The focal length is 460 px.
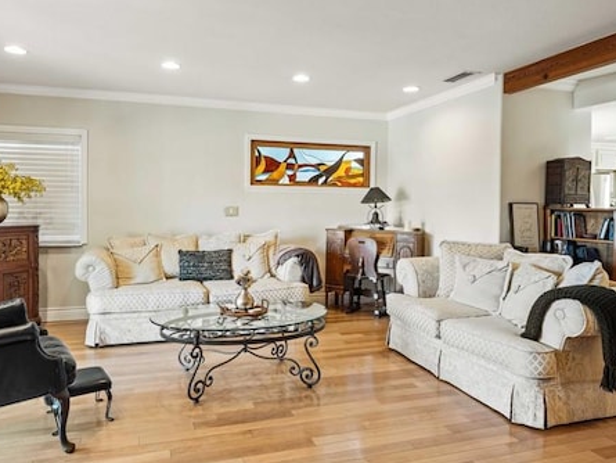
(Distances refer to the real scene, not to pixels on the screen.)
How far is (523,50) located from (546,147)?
1311 mm

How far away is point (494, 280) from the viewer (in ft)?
11.9

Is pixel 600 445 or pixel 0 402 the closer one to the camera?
pixel 0 402

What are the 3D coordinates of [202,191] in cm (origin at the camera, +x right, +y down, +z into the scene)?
(-128, -48, 542)

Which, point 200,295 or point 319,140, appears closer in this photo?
point 200,295

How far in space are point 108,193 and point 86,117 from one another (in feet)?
2.88

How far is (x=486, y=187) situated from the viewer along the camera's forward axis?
4688 mm

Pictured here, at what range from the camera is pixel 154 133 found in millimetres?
5168

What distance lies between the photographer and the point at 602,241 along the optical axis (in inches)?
171

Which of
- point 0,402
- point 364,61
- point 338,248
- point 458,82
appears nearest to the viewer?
point 0,402

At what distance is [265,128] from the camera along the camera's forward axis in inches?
224

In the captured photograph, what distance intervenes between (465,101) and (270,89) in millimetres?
2079

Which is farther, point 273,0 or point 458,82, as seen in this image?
point 458,82

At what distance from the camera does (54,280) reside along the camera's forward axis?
484 centimetres

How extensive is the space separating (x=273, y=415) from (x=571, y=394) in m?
1.77

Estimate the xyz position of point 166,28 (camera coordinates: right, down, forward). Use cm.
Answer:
(-103, -147, 321)

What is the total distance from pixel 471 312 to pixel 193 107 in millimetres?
3776

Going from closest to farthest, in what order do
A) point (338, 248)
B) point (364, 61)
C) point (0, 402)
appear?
1. point (0, 402)
2. point (364, 61)
3. point (338, 248)

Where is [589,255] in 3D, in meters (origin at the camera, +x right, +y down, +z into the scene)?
(2.62, 0.23, 4.52)

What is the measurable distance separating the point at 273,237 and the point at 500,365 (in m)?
2.86

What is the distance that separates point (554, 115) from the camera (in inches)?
191

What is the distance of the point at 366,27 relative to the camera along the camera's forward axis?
10.8 feet

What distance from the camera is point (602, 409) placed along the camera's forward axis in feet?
9.64
